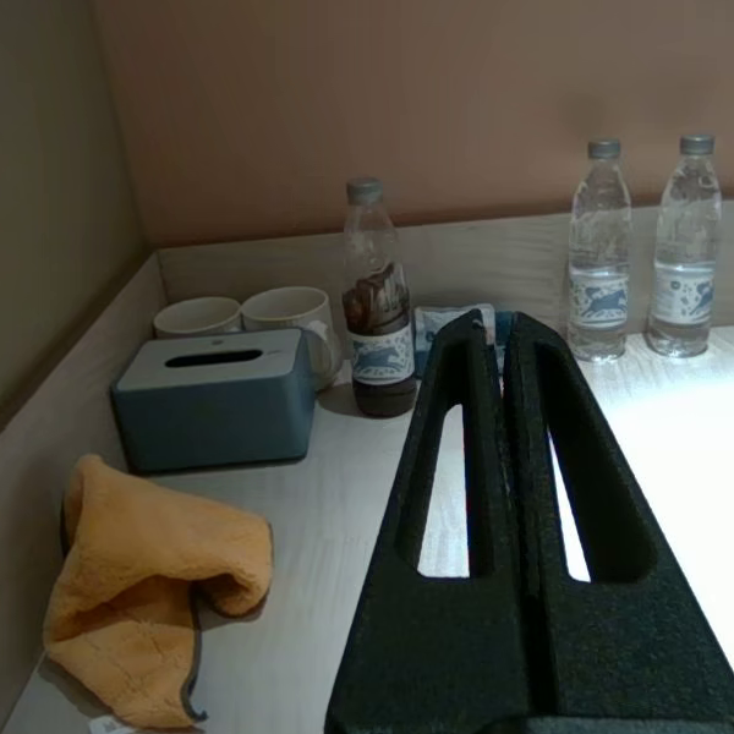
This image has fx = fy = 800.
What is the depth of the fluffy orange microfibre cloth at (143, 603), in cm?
53.7
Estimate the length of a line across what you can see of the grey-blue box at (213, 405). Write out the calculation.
Actual size ≈ 12.4 cm
Endpoints: (206, 337), (220, 465)
Size in pixels = √((220 − 206)² + (465 − 337)²) = 129 px
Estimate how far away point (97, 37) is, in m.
0.747
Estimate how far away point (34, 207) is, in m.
0.612
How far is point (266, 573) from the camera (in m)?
0.573
